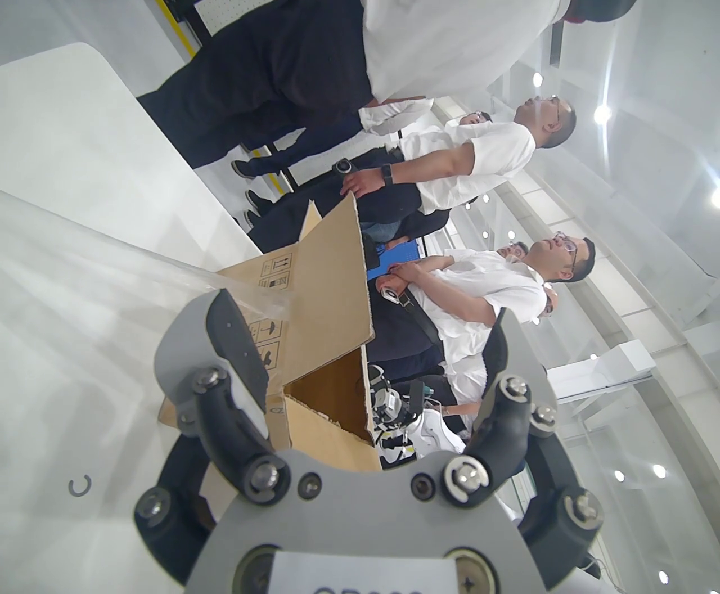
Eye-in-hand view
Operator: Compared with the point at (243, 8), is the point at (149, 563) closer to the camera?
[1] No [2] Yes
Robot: [2] Yes
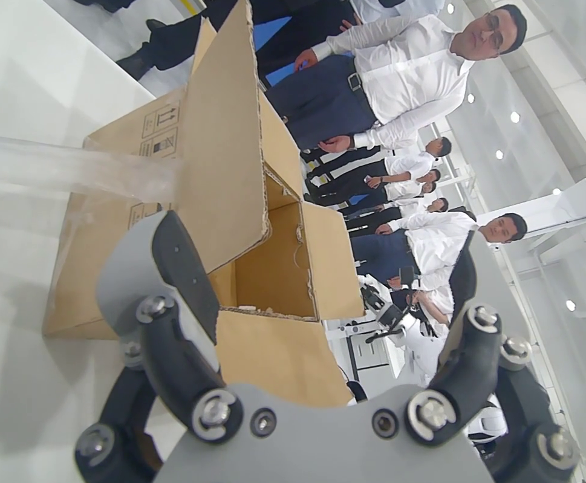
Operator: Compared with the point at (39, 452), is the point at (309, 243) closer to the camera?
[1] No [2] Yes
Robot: [1] No
